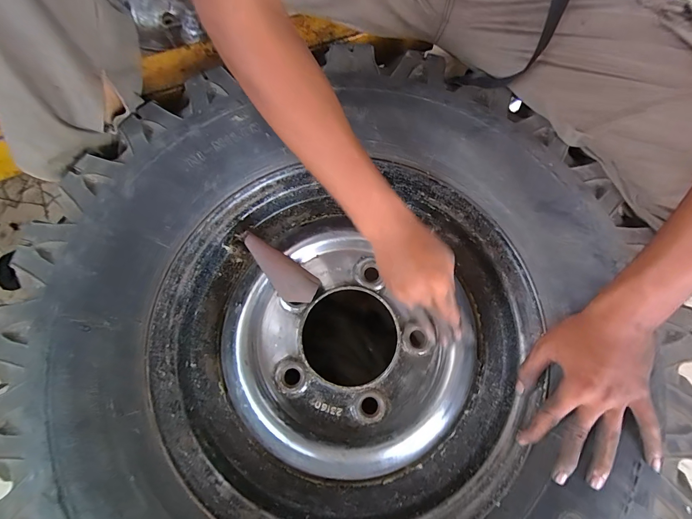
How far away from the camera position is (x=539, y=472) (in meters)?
0.315

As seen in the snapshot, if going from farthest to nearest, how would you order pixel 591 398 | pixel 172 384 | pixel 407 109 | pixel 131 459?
pixel 407 109 > pixel 172 384 > pixel 131 459 > pixel 591 398

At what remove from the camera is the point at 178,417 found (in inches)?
13.97

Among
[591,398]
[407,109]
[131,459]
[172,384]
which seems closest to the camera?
[591,398]

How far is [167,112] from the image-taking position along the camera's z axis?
42.1cm

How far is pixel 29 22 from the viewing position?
1.028ft

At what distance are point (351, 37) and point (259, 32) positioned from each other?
0.890ft

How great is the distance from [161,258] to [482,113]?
423mm

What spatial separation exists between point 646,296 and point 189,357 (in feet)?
1.581

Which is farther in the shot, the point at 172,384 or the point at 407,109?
the point at 407,109

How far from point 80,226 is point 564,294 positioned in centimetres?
55.0

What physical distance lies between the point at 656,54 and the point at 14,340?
726 mm

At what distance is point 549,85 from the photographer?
0.373 metres

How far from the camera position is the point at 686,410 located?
31.8 cm

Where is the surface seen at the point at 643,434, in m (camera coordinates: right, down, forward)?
(0.283, 0.167, 0.296)

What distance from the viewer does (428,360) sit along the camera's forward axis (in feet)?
1.266

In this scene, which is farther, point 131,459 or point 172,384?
point 172,384

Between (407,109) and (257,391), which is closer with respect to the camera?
(257,391)

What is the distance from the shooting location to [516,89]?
398mm

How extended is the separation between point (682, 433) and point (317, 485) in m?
0.390

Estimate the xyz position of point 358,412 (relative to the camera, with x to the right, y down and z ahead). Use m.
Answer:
(0.015, 0.176, 0.368)

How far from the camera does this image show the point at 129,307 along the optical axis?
1.206 feet

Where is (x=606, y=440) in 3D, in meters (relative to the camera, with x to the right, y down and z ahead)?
(0.246, 0.171, 0.294)
